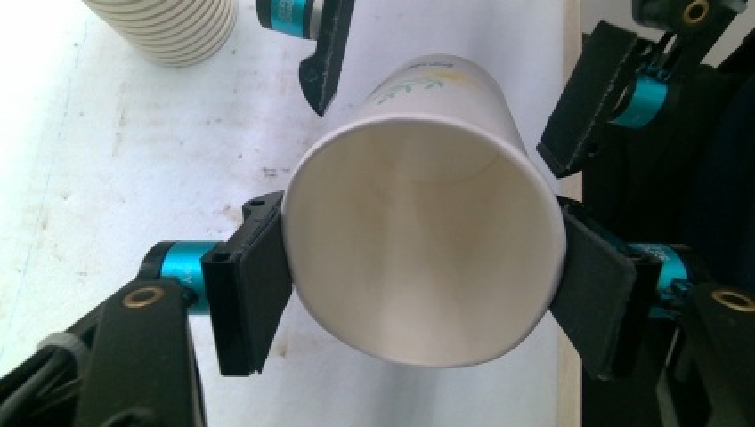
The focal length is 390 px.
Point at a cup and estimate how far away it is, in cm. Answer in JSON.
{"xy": [426, 235], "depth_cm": 13.1}
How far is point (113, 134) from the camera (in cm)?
23.5
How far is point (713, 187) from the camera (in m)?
0.29
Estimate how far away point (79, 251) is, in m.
0.22
